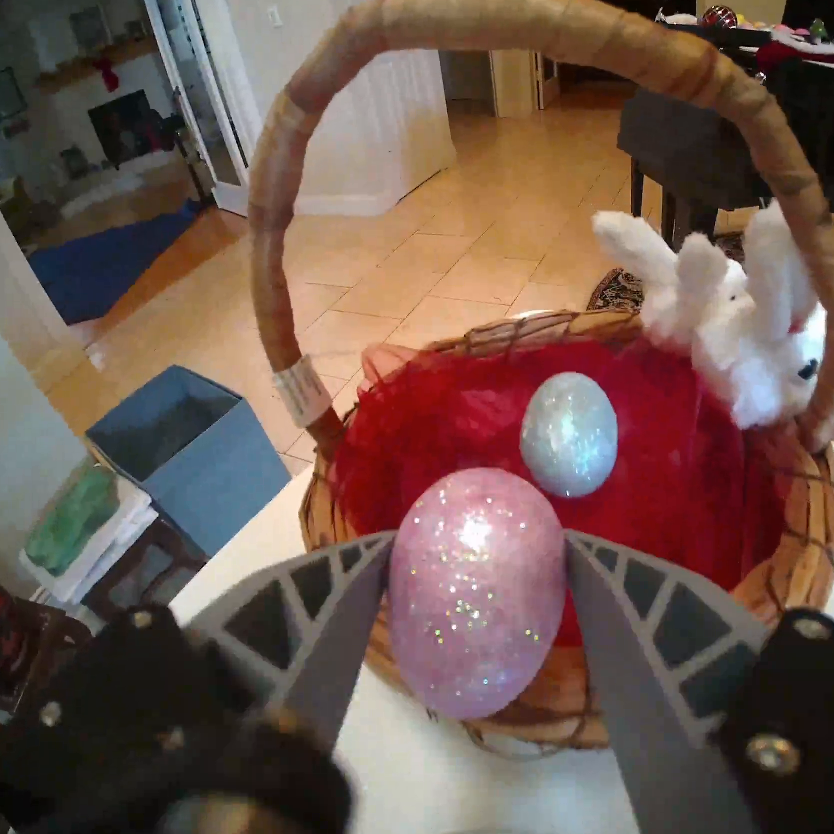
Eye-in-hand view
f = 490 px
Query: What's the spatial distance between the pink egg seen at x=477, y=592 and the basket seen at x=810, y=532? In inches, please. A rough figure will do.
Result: Close to 6 in.
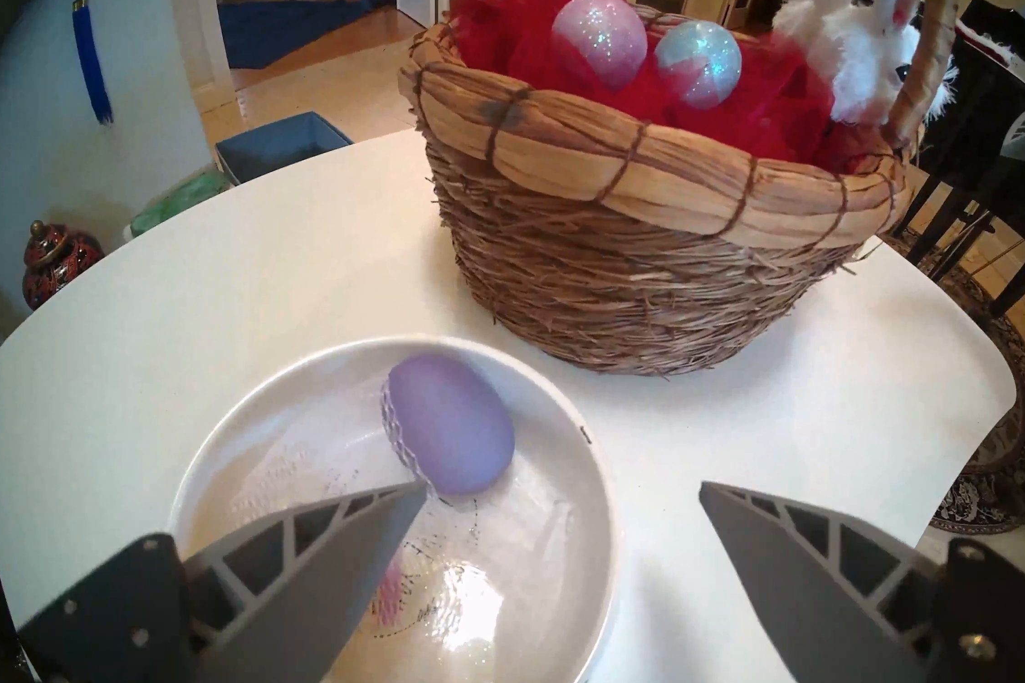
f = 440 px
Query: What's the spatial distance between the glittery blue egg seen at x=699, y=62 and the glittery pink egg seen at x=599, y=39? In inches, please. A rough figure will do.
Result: Close to 2 in.
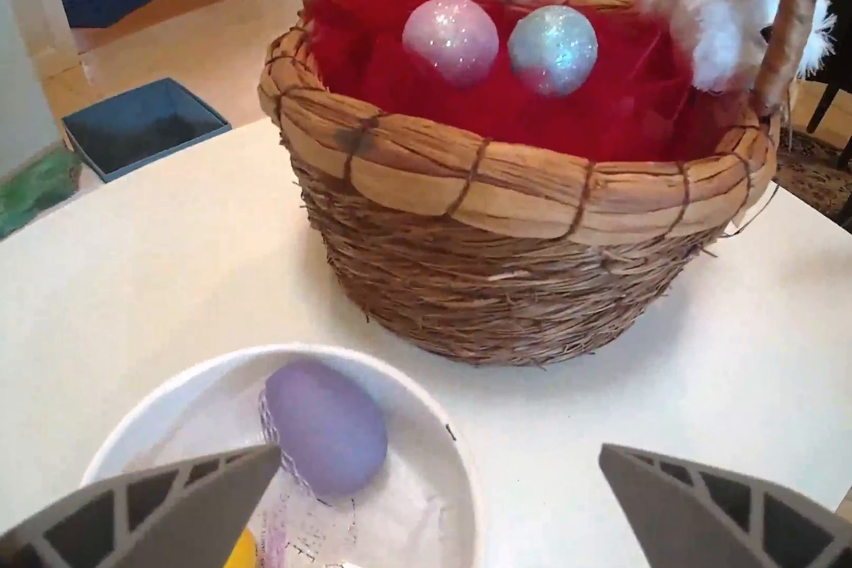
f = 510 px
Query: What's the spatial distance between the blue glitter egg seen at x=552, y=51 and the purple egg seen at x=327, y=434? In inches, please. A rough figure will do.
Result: Close to 7 in.
